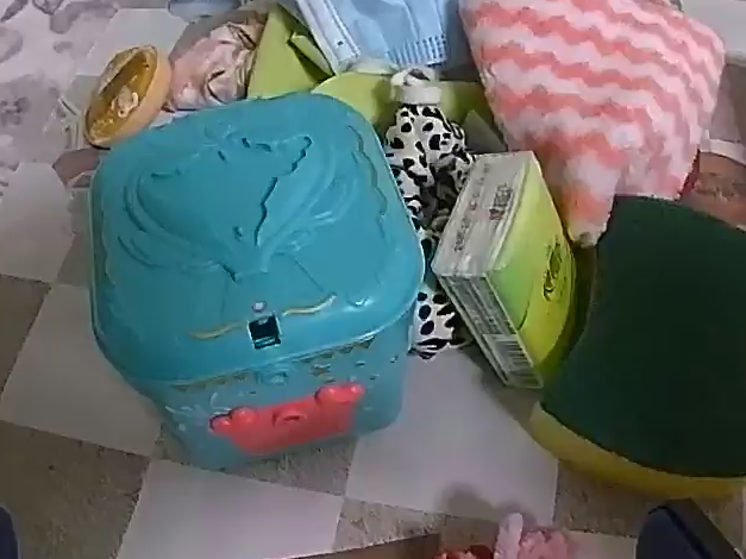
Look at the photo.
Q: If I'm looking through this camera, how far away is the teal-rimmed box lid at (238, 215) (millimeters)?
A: It's about 176 millimeters away.
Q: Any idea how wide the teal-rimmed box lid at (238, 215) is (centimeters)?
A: Looks like 7.8 centimeters.
